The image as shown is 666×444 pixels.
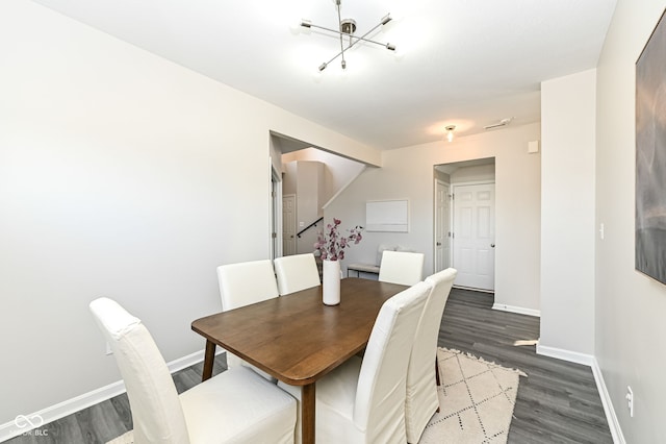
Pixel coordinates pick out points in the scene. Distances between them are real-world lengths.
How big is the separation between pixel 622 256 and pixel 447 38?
1.76 metres

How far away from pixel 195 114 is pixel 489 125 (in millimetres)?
3632

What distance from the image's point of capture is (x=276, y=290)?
2.19 m

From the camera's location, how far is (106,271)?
1950mm

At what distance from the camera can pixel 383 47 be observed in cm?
205

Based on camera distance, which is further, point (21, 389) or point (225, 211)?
point (225, 211)

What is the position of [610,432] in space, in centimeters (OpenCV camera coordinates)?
(165, 124, 163)

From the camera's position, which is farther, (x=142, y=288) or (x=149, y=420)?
(x=142, y=288)

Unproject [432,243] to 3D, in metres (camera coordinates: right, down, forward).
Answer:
(1.69, 0.36, 4.67)

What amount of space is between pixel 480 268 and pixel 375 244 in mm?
1893

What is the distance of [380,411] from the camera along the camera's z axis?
121 centimetres

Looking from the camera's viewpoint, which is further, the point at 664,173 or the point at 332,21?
the point at 332,21

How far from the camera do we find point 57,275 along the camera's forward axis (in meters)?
1.76

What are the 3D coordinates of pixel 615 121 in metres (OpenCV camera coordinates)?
(1.76, -0.62, 1.71)

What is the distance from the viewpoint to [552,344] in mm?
2561

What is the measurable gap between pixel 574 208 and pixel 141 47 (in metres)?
3.84

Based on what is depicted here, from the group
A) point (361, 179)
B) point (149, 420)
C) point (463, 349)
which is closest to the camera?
point (149, 420)

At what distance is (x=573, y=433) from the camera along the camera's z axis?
163 centimetres

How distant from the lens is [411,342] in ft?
4.32

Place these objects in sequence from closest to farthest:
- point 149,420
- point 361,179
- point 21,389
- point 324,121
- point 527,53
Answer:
point 149,420 → point 21,389 → point 527,53 → point 324,121 → point 361,179

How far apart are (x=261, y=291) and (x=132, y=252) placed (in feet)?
3.31

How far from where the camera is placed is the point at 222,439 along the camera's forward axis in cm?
102

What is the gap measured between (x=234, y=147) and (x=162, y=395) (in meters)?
2.29
